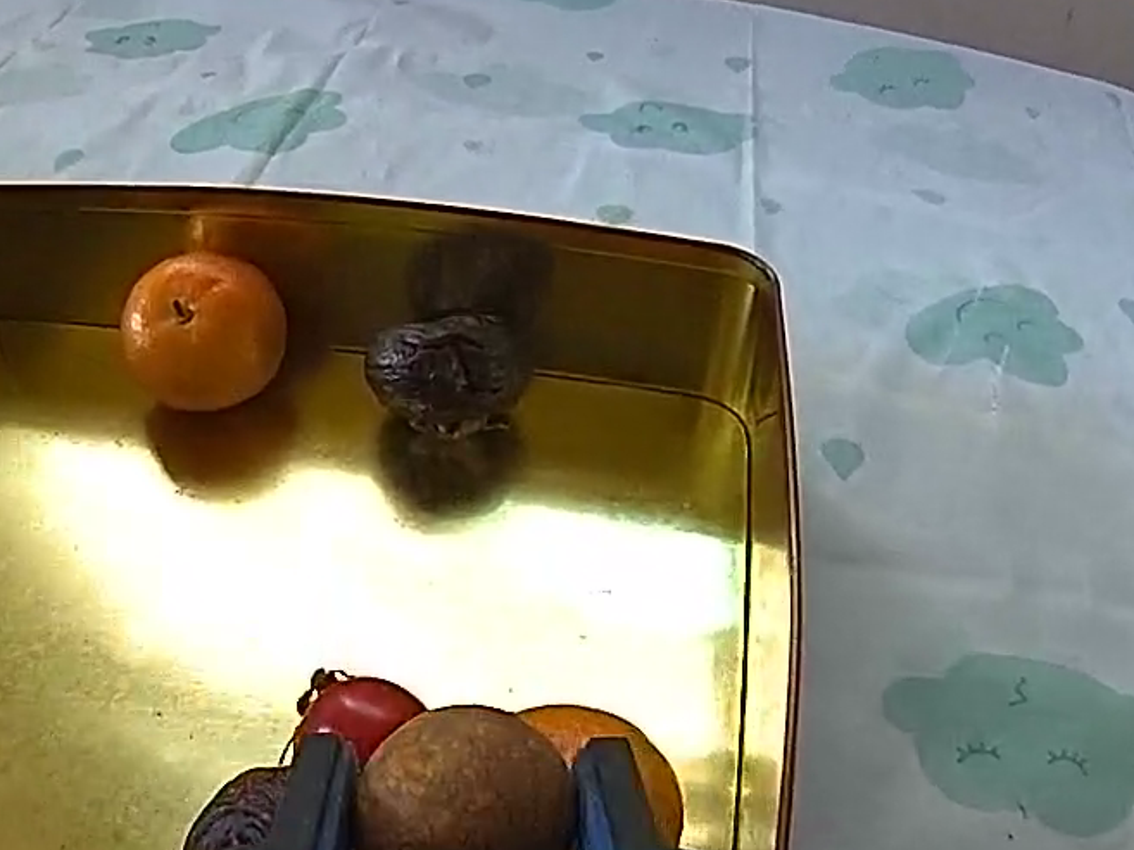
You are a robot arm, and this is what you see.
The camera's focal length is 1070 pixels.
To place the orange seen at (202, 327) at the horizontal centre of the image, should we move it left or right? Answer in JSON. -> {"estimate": "right"}
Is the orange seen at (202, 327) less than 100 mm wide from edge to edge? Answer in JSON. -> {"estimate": true}
